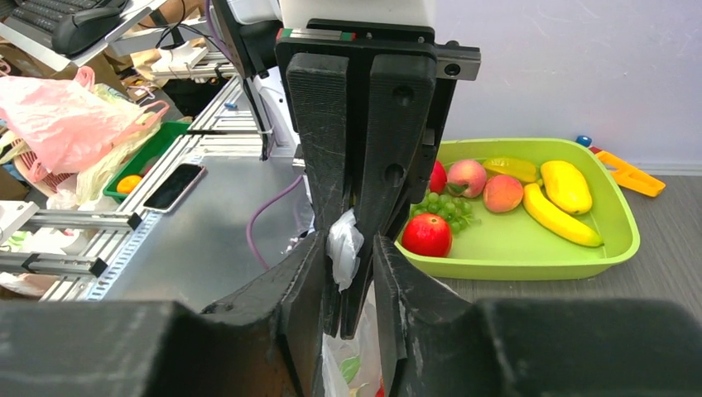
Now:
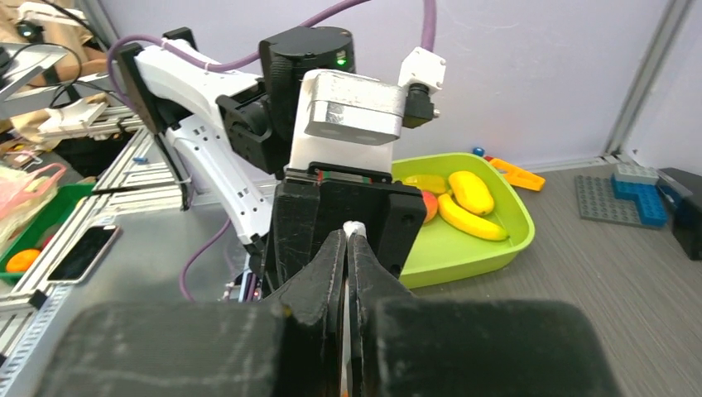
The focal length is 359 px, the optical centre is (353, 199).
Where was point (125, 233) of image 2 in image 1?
[209, 174]
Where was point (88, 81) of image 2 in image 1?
[190, 25]
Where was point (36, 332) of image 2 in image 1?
[131, 249]
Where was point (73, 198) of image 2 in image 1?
[172, 134]
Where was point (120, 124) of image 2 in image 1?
[217, 69]
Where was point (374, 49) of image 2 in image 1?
[481, 9]
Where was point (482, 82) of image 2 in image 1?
[607, 58]
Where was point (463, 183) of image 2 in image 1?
[558, 174]
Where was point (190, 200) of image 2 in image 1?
[269, 151]
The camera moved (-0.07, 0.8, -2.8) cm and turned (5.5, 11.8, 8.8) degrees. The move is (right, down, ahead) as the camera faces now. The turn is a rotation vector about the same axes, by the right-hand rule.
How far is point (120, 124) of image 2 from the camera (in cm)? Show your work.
In image 1: (217, 69)
Lens distortion: small
With the camera's turn undone = (217, 69) rotated by (-5.5, -11.8, -8.8) degrees = (112, 124)
Shift in x = 112 - 120 = -8 px, too small to triangulate
Depth ≈ 117.4 cm
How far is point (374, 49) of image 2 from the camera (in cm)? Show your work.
In image 1: (481, 9)
Lens distortion: small
With the camera's turn undone = (481, 9) rotated by (-5.5, -11.8, -8.8) degrees = (374, 47)
Shift in y = 47 - 49 = -2 px, too small to triangulate
Depth ≈ 68.1 cm
